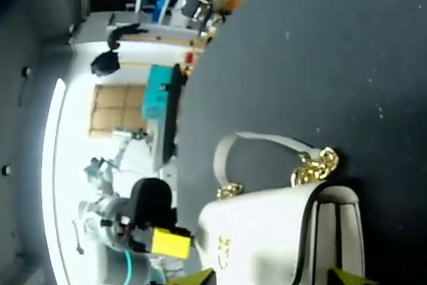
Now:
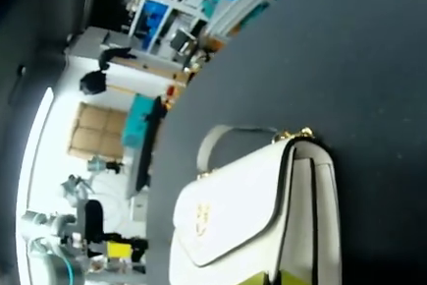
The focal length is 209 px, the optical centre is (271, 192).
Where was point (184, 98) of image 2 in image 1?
[206, 59]
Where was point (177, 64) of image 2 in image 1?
[192, 31]
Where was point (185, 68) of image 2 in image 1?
[201, 33]
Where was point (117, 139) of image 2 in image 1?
[138, 112]
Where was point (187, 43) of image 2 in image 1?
[200, 8]
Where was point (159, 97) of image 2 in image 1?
[178, 65]
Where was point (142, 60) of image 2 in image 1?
[154, 32]
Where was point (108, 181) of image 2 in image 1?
[134, 158]
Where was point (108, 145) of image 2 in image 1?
[130, 121]
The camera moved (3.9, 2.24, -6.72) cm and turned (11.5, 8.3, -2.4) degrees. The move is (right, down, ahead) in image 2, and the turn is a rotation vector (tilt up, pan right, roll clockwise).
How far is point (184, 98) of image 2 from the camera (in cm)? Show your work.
Same point in image 1: (206, 59)
Lens distortion: too large to triangulate
Estimated depth ≈ 53.3 cm
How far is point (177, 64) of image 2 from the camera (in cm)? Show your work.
Same point in image 1: (192, 31)
Lens distortion: too large to triangulate
Estimated depth ≈ 281.6 cm
